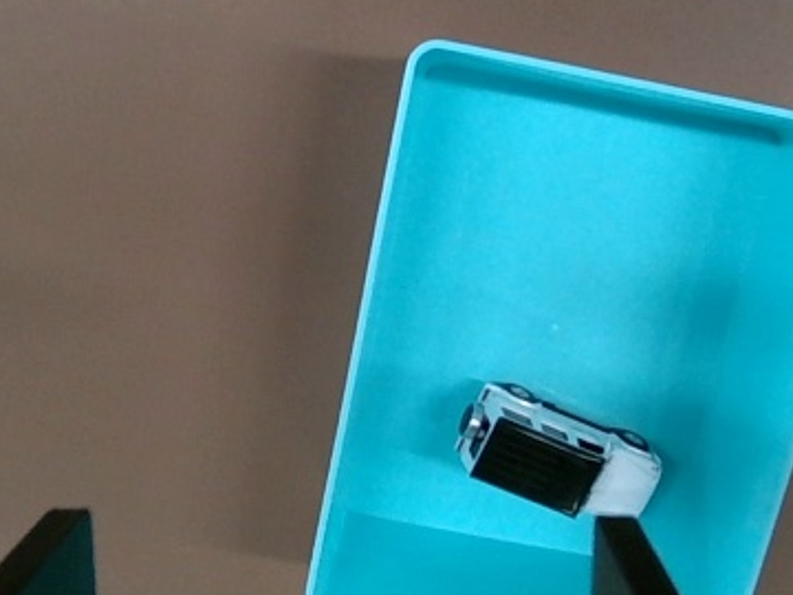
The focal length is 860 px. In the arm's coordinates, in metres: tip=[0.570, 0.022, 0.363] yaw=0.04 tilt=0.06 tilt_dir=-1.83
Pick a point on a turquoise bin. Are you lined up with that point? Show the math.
Turquoise bin: pixel (628, 247)
Spot straight below the gripper: (393, 221)
Gap right in the picture: about 0.142 m
Gap up in the picture: about -0.018 m
Picture right, in the arm's axes = (cos(yaw), sin(yaw)) = (cos(0.04), sin(0.04)) = (0.999, 0.040)
Picture up, in the arm's axes = (-sin(yaw), cos(yaw)) = (-0.040, 0.999)
Move = gap right * picture right + gap up * picture up = 0.142 * (0.999, 0.040) + (-0.018) * (-0.040, 0.999) = (0.143, -0.012) m
New position = tip + move = (0.570, 0.022) + (0.143, -0.012) = (0.713, 0.010) m
Distance to move = sqrt(0.143^2 + (-0.012)^2) = 0.144 m
Lined up (within 0.02 m)? 0.144 >= 0.02, so no
